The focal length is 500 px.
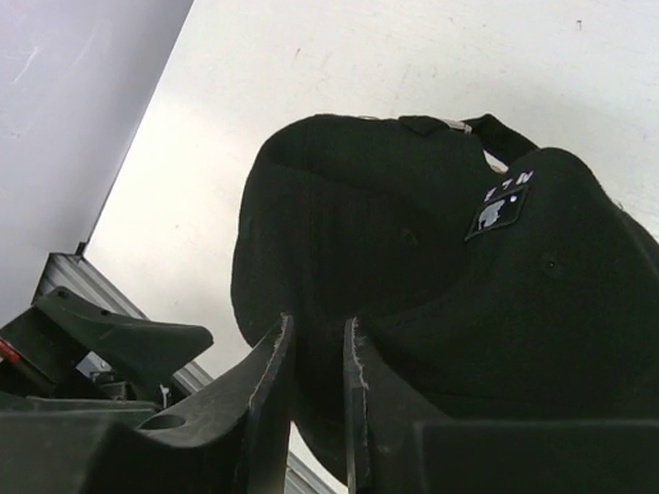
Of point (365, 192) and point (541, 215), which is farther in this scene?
point (365, 192)

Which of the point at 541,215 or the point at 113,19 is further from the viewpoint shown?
the point at 113,19

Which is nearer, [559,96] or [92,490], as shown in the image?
[92,490]

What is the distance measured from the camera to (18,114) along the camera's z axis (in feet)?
2.25

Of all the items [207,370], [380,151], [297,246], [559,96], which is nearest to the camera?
[297,246]

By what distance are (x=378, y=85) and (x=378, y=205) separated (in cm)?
40.5

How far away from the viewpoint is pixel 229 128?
0.67m

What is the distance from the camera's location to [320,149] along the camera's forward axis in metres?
0.22

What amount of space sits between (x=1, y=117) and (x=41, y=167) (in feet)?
0.29

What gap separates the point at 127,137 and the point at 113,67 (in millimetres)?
110

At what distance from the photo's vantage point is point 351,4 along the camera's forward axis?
23.63 inches

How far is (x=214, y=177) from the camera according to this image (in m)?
0.68

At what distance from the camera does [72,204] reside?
80.8 cm

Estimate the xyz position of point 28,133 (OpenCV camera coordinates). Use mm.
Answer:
(-416, -156, 707)

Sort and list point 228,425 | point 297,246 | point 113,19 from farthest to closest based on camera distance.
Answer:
point 113,19
point 297,246
point 228,425

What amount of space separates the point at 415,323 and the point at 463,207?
2.33 inches

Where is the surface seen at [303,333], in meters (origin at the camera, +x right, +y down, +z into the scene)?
(-0.008, 0.028, 0.160)

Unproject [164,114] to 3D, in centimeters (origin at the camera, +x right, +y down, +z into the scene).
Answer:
(-23.9, -19.1, 74.1)

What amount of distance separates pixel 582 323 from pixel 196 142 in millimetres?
622

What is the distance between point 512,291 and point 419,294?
0.03 m

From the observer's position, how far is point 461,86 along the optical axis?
520 millimetres

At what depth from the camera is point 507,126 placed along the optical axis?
49.1 cm

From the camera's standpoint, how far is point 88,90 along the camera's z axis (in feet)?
2.43
